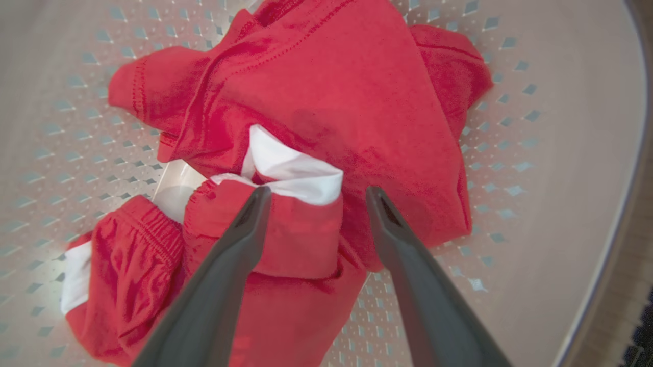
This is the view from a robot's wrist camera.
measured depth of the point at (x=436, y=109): 0.11 m
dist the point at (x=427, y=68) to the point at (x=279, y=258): 0.12 m
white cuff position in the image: (x=295, y=176)
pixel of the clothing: (x=357, y=102)
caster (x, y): caster not found
